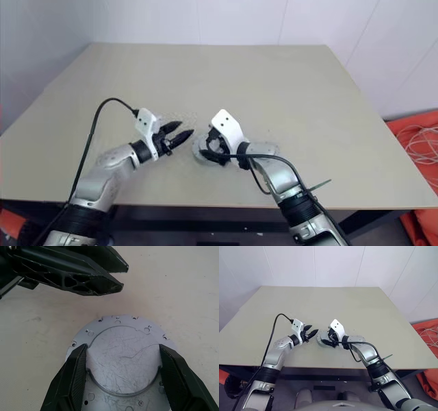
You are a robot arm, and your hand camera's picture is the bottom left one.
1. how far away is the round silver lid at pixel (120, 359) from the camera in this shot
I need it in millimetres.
About 95 mm.
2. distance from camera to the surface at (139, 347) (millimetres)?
About 100 mm.
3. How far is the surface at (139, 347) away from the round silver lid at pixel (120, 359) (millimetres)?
About 17 mm.
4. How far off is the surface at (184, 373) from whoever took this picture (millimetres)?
About 72 mm.
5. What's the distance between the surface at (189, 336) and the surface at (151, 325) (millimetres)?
About 54 mm.
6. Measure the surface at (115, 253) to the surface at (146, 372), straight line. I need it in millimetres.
About 81 mm.
